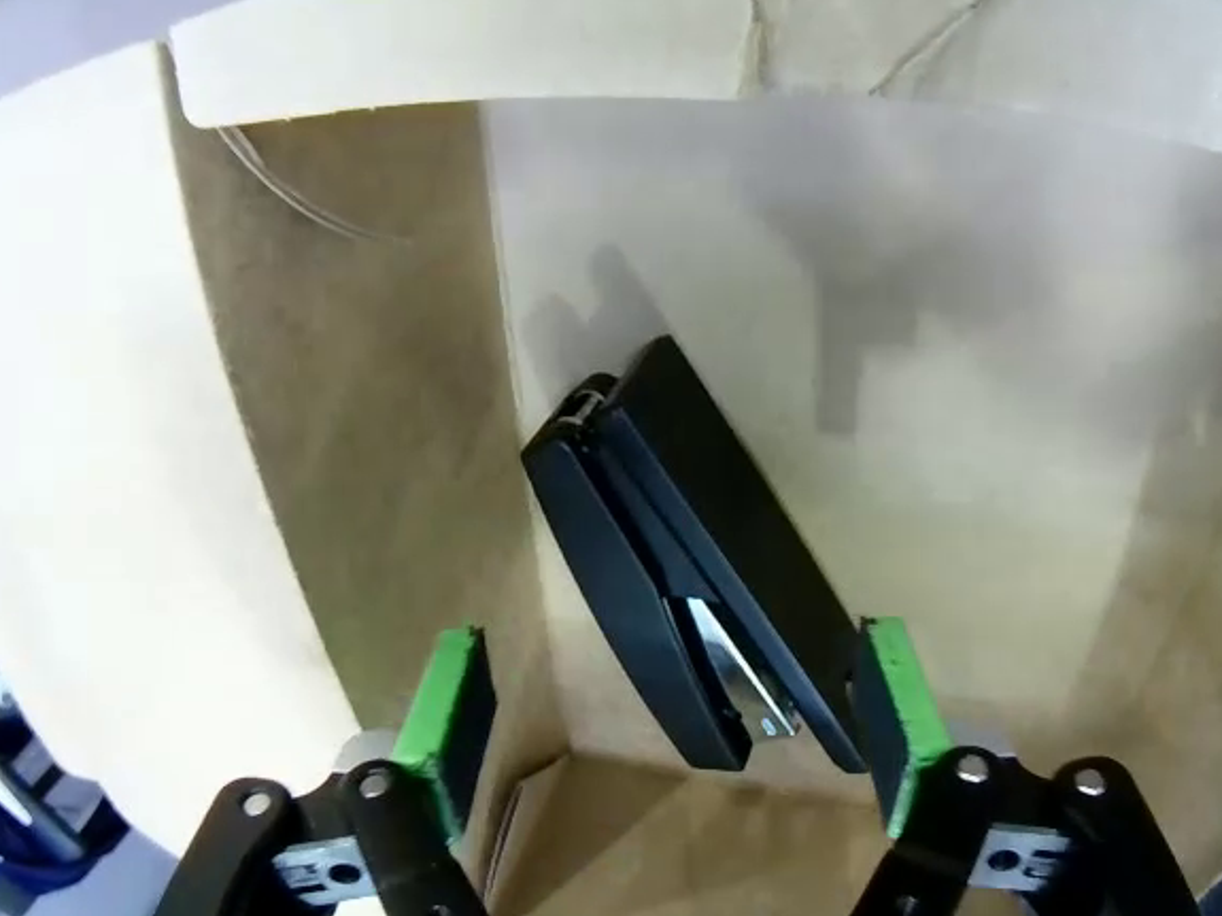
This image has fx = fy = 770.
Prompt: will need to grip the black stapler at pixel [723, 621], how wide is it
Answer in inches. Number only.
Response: 2.1

